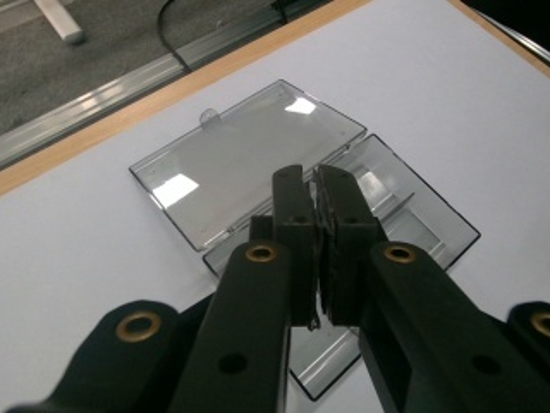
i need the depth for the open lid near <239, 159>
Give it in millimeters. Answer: 357
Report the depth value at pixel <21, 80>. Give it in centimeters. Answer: 119.6
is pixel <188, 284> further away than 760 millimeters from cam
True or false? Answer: False.
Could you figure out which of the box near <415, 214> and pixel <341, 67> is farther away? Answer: pixel <341, 67>
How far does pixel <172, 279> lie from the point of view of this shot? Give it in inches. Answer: 12.2
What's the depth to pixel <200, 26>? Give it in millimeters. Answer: 1337
